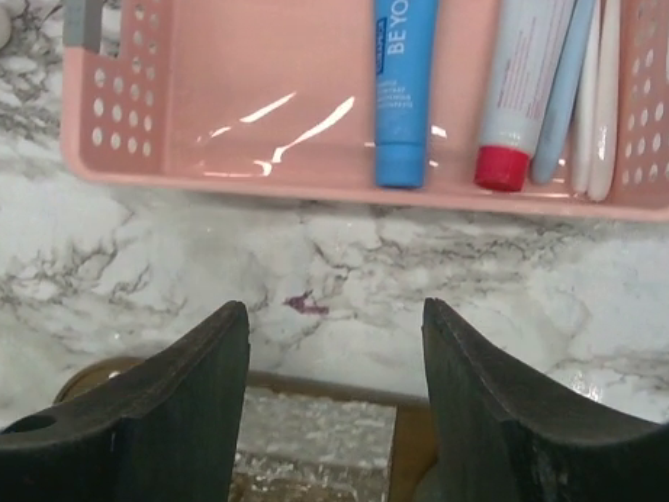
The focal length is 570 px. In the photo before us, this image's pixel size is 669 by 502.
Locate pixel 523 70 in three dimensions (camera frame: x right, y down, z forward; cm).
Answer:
(10.0, -9.5, 29.3)

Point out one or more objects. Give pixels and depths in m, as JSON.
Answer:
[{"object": "red cap", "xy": [502, 169], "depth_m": 0.293}, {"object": "pink basket", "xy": [251, 47], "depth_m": 0.343}, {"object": "blue toothpaste tube", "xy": [408, 47], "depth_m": 0.302}]

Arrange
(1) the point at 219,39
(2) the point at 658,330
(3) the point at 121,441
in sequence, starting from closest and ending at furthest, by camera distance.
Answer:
1. (3) the point at 121,441
2. (2) the point at 658,330
3. (1) the point at 219,39

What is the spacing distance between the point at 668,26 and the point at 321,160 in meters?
0.191

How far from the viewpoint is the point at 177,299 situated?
0.361 metres

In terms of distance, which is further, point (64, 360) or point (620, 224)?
point (64, 360)

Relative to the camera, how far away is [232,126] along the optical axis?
34.7cm

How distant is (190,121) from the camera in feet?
1.152

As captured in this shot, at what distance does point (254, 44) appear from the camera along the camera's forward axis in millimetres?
342

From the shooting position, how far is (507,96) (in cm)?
29.4

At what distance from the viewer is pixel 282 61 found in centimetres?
34.0

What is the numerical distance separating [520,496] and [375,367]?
11.32 inches

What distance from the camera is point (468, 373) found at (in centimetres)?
9.2

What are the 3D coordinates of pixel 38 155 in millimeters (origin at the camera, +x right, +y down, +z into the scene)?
(-191, -62, 371)

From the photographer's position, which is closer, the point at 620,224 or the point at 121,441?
the point at 121,441

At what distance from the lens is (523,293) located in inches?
12.92

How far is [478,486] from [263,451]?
0.589ft

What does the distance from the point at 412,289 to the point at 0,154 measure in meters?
0.281
